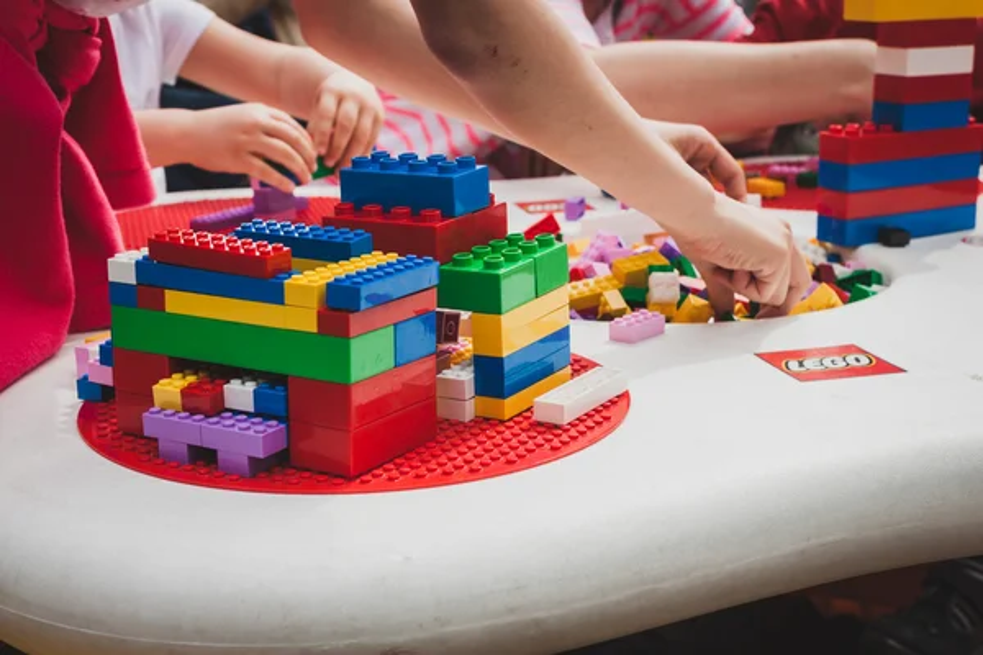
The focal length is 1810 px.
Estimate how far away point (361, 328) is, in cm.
69.9
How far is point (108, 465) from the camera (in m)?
0.737
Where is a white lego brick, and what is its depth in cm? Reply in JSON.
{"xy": [924, 61], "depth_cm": 105.1}
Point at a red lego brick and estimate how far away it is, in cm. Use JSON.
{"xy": [423, 228], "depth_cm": 76.5}
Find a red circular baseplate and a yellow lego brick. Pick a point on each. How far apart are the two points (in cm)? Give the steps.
Red circular baseplate: pixel (398, 474), depth ≈ 71.7 cm
Yellow lego brick: pixel (241, 311), depth ≈ 72.3 cm
Gap across the image ≈ 9.0 cm
Depth gap = 72.3 − 71.7 = 0.6 cm
Distance = √(gap across the image² + depth gap²) = √(9.0² + 0.6²) = 9.0 cm
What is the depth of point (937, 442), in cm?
73.4
